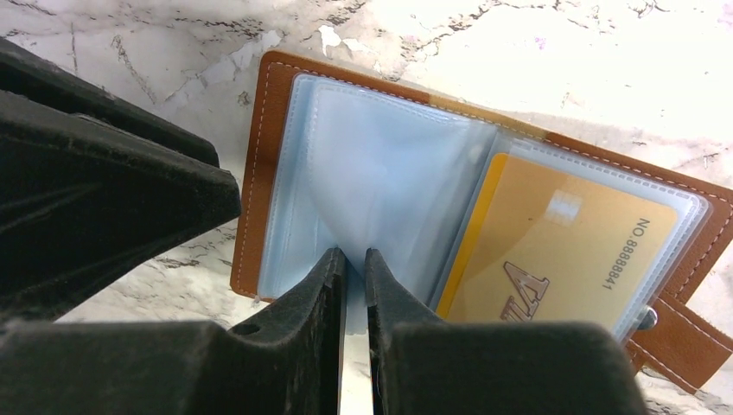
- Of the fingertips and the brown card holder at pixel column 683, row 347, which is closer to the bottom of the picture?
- the brown card holder at pixel column 683, row 347
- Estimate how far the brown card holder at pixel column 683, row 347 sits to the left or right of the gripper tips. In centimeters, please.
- 13.0 centimeters to the right
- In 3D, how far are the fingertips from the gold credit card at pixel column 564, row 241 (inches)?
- approx. 3.0 inches
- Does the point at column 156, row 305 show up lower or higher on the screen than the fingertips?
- lower
